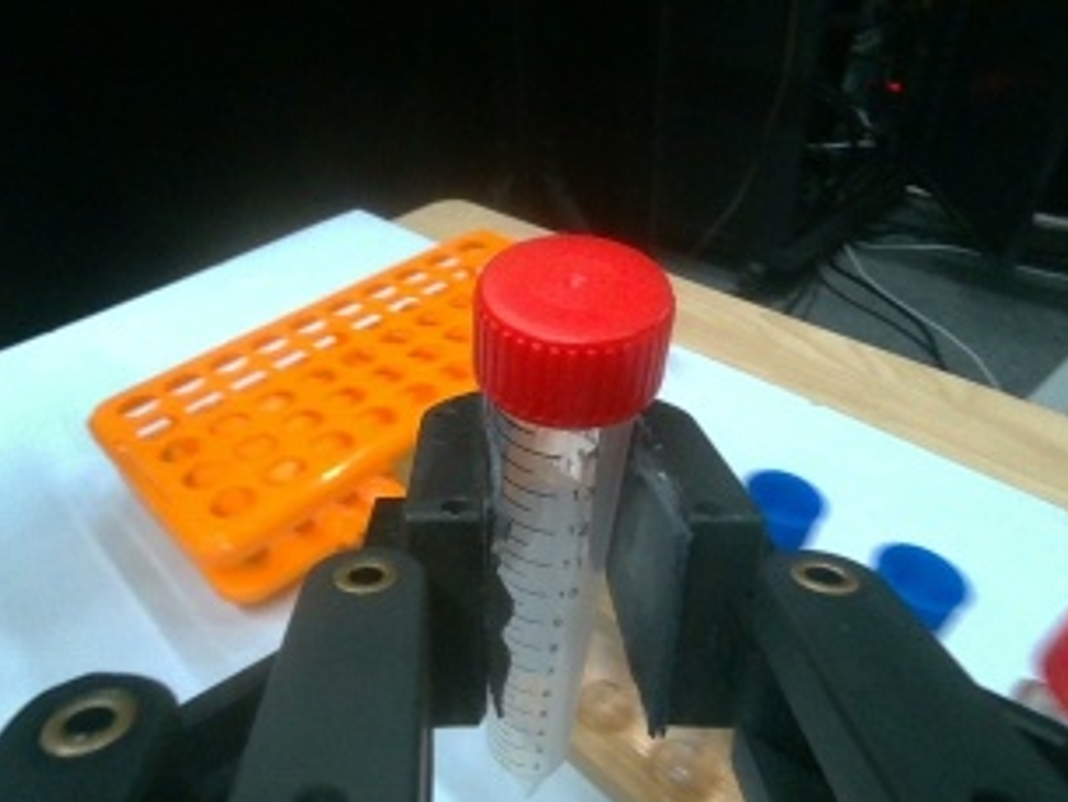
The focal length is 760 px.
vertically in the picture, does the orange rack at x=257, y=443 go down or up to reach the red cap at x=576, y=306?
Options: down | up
up

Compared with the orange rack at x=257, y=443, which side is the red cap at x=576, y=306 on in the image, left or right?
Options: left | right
right

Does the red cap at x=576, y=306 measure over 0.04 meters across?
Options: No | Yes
No

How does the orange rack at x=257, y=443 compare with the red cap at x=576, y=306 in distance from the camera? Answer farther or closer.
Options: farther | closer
farther

